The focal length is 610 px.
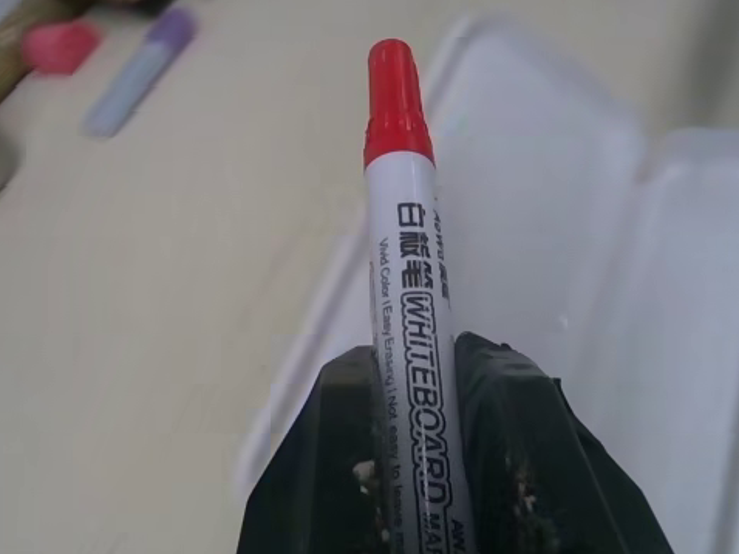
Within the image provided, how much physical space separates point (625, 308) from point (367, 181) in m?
0.128

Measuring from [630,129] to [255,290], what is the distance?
0.568 feet

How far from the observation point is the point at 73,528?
250mm

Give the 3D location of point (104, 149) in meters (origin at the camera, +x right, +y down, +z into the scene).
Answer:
(-0.177, -0.085, 0.411)

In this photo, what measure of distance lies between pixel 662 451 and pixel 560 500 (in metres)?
0.143

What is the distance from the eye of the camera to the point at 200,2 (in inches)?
18.82

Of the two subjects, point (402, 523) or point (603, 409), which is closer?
point (402, 523)

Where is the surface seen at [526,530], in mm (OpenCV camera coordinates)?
(16, 26, 61)

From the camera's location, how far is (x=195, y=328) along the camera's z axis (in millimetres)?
288

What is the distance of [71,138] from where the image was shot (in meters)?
0.435

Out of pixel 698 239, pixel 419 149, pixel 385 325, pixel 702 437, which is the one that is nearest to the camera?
pixel 385 325

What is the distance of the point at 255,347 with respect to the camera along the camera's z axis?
0.879ft

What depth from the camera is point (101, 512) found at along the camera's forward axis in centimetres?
24.9

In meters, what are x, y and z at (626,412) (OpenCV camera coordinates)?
(0.081, 0.043, 0.189)

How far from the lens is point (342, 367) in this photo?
0.085m

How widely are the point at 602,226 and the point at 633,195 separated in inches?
0.80

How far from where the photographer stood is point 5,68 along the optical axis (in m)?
0.504

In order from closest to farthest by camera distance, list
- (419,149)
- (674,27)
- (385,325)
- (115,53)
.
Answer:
(385,325), (419,149), (674,27), (115,53)

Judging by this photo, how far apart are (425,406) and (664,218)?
0.579 ft

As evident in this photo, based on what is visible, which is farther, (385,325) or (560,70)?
(560,70)

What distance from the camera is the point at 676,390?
0.189 meters

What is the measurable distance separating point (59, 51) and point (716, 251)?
1.592 ft

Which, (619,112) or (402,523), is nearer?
(402,523)
